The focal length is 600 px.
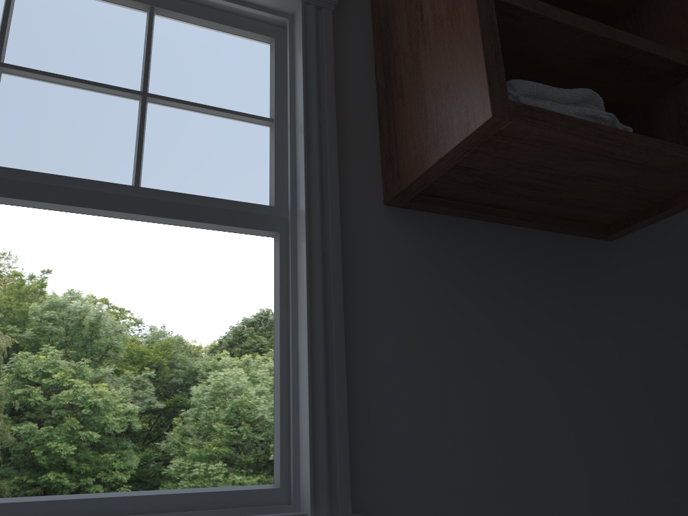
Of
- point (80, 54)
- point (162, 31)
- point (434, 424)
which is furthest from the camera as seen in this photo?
point (162, 31)

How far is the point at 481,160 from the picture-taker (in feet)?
3.62

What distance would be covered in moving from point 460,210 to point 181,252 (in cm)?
1359

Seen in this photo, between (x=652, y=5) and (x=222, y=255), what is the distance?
534 inches

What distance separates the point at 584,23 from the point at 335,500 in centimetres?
99

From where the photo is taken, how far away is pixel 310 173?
3.79ft

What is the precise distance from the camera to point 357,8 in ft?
4.51

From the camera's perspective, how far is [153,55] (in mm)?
3057

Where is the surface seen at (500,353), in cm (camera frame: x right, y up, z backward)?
(33, -20, -124)

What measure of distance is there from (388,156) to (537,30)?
0.37 metres

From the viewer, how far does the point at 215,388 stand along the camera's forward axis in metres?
13.1

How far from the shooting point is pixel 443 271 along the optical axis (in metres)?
1.24

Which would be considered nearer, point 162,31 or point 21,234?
point 162,31

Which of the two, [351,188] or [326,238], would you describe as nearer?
[326,238]

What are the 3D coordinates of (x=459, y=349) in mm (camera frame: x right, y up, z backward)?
(231, -182, -1194)

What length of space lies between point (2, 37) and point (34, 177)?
0.92 feet

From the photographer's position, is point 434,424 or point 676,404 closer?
point 434,424

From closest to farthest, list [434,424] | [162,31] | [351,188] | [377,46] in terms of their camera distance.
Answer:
[434,424] → [351,188] → [377,46] → [162,31]

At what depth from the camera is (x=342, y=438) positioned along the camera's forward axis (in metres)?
1.01

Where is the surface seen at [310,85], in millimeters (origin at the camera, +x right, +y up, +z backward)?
(-69, 353, -1220)

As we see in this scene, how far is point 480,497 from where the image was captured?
111cm

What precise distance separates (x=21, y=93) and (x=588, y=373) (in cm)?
267

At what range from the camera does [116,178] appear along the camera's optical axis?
9.10ft
